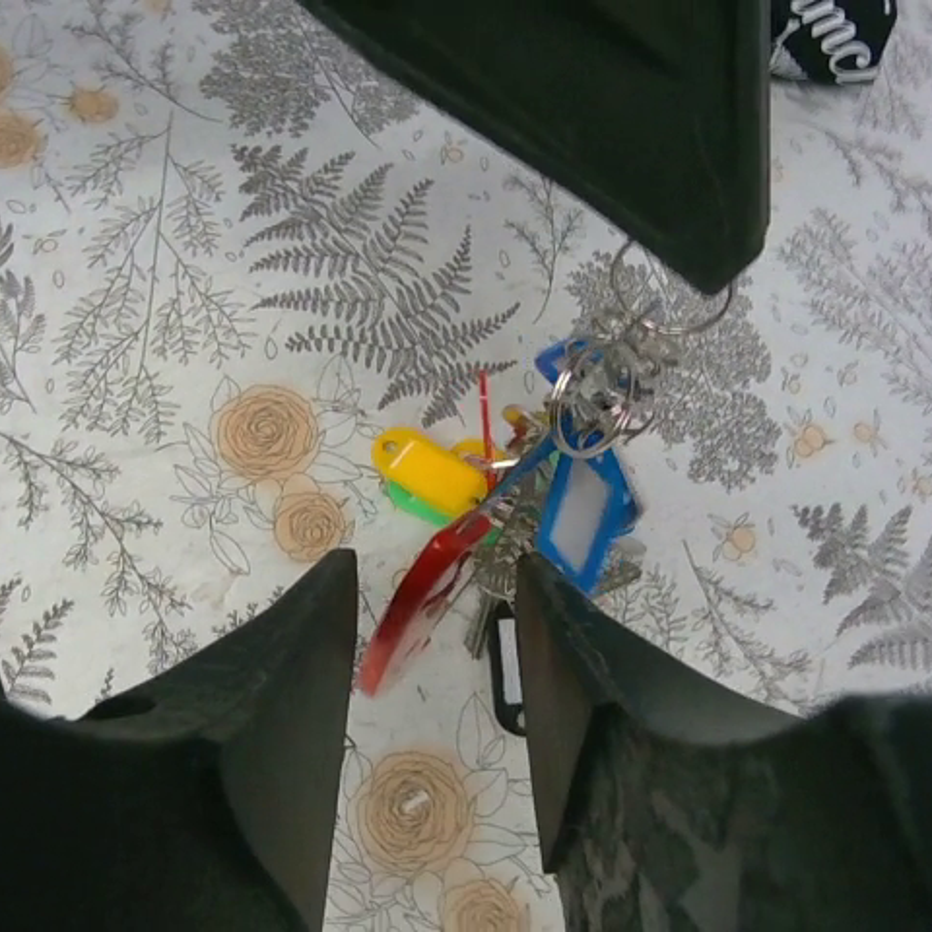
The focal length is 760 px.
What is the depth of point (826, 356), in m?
0.336
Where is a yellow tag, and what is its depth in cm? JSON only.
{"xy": [435, 474], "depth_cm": 28.0}
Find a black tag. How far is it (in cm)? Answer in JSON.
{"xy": [828, 39], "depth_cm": 36.0}
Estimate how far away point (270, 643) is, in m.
0.096
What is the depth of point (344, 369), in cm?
30.4
